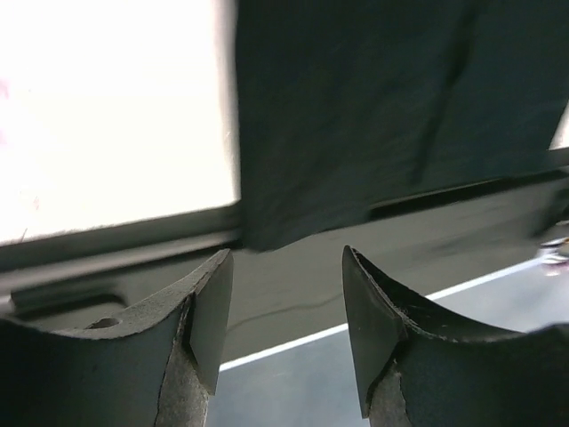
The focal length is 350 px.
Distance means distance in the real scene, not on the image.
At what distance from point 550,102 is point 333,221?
0.199 metres

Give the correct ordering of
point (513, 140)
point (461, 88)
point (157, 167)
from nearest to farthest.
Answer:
point (157, 167), point (461, 88), point (513, 140)

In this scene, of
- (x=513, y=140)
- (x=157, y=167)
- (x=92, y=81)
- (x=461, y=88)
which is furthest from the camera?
(x=513, y=140)

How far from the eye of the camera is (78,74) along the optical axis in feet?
0.463

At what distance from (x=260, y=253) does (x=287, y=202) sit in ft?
0.138

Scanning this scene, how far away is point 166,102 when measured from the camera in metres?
0.161

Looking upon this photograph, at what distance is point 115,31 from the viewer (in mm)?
138

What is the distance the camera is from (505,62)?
0.228 meters

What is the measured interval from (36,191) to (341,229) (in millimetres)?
185

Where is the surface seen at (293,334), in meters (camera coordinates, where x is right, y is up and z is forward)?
(0.004, -0.105, 0.305)

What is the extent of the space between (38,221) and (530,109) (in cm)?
33.5

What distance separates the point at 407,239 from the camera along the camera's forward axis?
0.297m

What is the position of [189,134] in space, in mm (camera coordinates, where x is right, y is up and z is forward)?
(-50, 40, 174)

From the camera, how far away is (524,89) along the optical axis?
25.1cm

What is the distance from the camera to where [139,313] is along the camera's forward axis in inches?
3.19

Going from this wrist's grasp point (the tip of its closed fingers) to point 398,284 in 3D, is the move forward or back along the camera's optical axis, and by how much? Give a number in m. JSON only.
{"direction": "back", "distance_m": 0.046}

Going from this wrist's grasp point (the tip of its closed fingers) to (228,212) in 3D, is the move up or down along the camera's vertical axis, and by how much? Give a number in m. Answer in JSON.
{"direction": "up", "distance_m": 0.020}

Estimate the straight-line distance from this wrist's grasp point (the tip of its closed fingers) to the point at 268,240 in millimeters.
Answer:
86

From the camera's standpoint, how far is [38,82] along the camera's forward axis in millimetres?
137

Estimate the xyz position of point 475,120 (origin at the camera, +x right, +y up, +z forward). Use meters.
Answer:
(0.133, 0.067, 0.247)

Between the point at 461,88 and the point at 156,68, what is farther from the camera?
the point at 461,88

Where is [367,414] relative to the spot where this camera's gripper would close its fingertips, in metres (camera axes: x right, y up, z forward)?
(0.025, -0.040, -0.047)

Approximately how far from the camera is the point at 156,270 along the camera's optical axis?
0.212 meters

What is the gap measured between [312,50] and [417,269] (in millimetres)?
234

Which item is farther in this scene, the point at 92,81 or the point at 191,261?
the point at 191,261

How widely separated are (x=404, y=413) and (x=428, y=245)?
0.862 feet

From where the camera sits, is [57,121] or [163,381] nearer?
[163,381]
